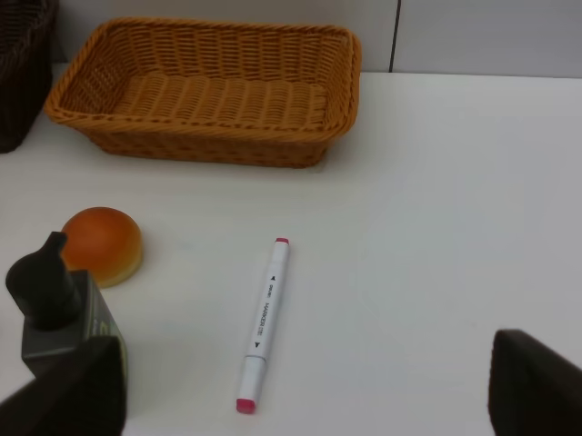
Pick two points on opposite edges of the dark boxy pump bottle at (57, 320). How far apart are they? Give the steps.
True size: about 5.3 cm
Edges: (23, 337), (102, 298)
Apparent size = sqrt((102 - 23)^2 + (337 - 298)^2) = 88 px
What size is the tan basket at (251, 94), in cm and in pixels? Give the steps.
True size: about 29.5 cm
Edges: (55, 85), (357, 98)
Apparent size = sqrt((357 - 55)^2 + (98 - 85)^2) = 302 px
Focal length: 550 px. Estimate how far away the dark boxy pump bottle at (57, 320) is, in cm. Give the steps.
Distance = focal length * true size / apparent size = 550 * 5.3 / 88 = 33.1 cm
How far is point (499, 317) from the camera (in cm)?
43.5
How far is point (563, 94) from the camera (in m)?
0.627
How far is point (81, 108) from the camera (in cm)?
56.8
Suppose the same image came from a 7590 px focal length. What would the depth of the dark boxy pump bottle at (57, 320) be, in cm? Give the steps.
Distance = focal length * true size / apparent size = 7590 * 5.3 / 88 = 457.1 cm
